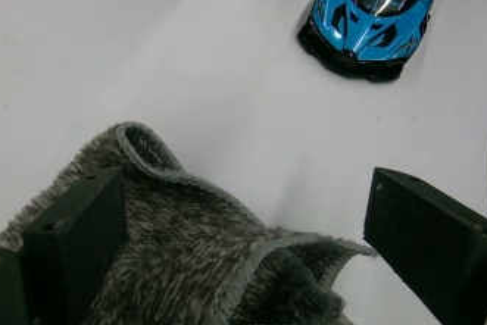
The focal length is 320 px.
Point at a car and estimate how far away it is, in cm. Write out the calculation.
Pixel: (361, 33)
Endpoints: (297, 33), (422, 33)
Size in pixels = 422 - 297 = 125 px
Physical size ~ 7.1 cm
Depth = focal length * physical size / size in pixels = 320 * 7.1 / 125 = 18.2 cm
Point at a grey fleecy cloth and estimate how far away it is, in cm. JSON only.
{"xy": [217, 277], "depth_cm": 9.5}
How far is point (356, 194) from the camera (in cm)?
16.2
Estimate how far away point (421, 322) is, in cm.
13.8
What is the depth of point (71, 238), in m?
0.07
